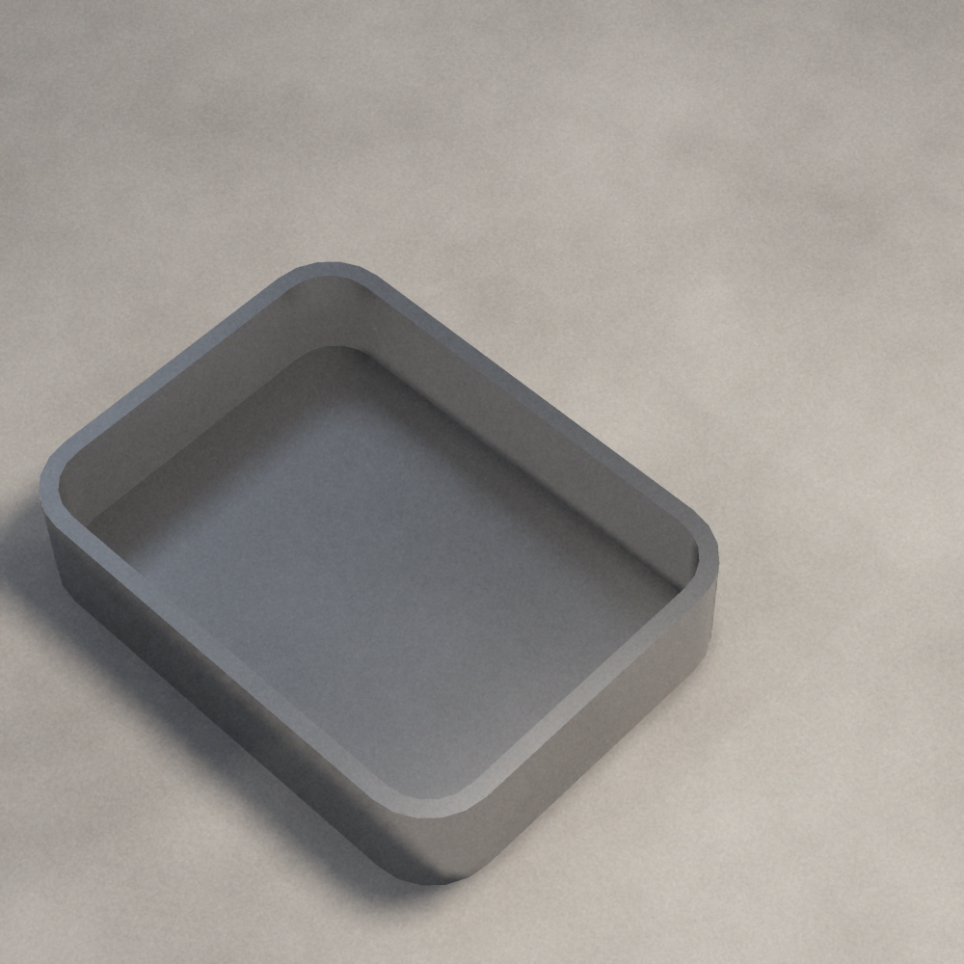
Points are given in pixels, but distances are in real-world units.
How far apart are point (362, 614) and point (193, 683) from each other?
1.58 inches

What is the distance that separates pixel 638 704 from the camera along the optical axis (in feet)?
1.724

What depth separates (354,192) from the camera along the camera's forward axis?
2.031 feet

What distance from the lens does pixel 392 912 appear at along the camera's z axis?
1.666ft

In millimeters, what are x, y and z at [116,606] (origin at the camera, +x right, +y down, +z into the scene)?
(-75, 26, 533)

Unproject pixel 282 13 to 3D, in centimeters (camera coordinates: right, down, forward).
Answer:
(-5.0, -11.8, 65.5)

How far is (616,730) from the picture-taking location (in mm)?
525

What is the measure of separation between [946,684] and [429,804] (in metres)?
0.117

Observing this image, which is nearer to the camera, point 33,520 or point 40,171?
point 33,520

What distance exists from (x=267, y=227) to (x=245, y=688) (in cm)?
14.7

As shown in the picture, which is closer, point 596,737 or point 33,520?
point 596,737

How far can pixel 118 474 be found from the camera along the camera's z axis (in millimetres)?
557

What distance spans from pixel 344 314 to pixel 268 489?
0.145ft

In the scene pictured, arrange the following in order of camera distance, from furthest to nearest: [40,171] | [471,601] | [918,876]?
[40,171], [471,601], [918,876]

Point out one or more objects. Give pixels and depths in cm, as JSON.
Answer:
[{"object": "tray", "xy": [382, 567], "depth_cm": 55.2}]

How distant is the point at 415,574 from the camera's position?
551mm

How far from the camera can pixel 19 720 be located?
21.03 inches

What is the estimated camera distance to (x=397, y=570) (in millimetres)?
551
